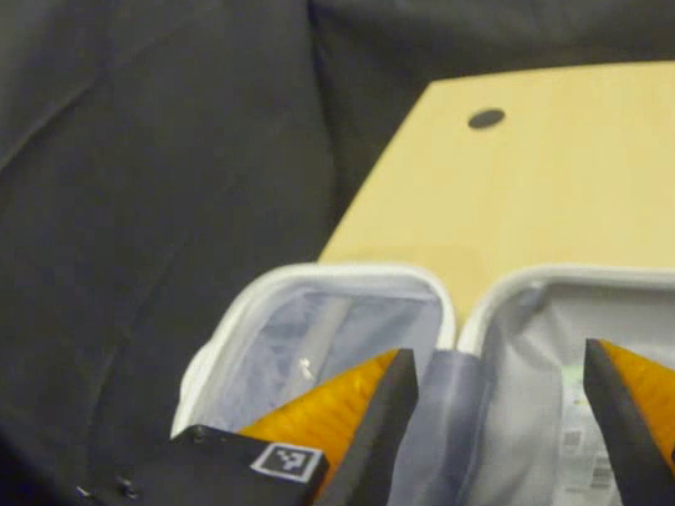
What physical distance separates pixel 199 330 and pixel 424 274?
72.8 cm

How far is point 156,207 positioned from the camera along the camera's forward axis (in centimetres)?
82.4

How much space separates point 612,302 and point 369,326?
0.704ft

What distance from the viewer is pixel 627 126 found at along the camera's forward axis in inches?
15.86

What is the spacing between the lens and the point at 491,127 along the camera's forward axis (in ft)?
1.799

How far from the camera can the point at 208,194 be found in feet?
3.048

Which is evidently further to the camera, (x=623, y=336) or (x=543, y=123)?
(x=543, y=123)

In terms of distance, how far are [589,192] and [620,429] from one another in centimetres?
38.9

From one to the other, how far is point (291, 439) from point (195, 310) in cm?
87.0

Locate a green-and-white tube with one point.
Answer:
[582,463]

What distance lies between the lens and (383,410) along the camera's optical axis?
0.373 feet

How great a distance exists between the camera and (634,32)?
0.527 meters

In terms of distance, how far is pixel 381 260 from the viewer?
47.6cm

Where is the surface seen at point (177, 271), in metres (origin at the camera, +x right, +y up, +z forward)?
(-0.376, -0.062, 0.867)

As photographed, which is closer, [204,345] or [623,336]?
[623,336]

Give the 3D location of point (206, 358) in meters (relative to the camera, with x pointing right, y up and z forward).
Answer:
(-0.146, -0.127, 0.395)

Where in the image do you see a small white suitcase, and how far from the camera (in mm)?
(630, 276), 221 mm

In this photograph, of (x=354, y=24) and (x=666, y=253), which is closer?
(x=666, y=253)

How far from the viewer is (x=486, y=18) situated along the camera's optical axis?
720 millimetres
